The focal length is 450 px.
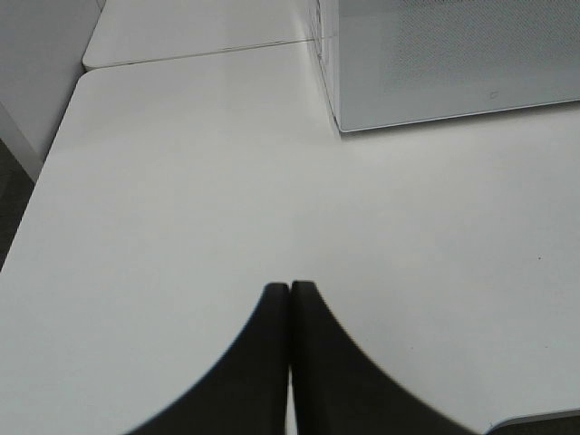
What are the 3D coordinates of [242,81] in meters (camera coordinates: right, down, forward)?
(-0.067, -0.171, 0.655)

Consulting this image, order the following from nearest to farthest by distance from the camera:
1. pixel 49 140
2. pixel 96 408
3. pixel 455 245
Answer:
pixel 96 408 < pixel 455 245 < pixel 49 140

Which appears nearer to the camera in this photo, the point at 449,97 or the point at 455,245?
the point at 455,245

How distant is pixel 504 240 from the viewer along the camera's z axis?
0.423 meters

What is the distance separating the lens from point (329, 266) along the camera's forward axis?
424mm

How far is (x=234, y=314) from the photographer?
0.400 metres

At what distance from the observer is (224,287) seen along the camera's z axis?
16.54 inches

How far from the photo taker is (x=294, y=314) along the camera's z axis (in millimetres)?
98

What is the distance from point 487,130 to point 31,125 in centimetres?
58.2

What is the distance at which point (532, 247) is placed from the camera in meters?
0.415

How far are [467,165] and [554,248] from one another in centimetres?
12.4

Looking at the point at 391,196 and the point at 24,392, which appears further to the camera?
the point at 391,196

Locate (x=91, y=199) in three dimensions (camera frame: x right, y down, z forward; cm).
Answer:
(-22.8, 0.2, 52.0)

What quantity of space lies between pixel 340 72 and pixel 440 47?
104mm

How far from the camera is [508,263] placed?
1.337 ft

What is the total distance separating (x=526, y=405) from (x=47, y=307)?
415 mm

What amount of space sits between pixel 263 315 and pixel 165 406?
1.001ft

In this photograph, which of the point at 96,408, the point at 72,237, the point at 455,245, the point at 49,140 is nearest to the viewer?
the point at 96,408

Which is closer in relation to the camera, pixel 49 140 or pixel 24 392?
pixel 24 392

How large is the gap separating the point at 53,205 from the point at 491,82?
514 mm

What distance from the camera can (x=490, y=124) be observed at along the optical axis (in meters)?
0.534

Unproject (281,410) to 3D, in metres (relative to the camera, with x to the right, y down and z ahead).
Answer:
(-0.001, 0.031, 0.066)

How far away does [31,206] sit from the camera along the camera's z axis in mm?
523
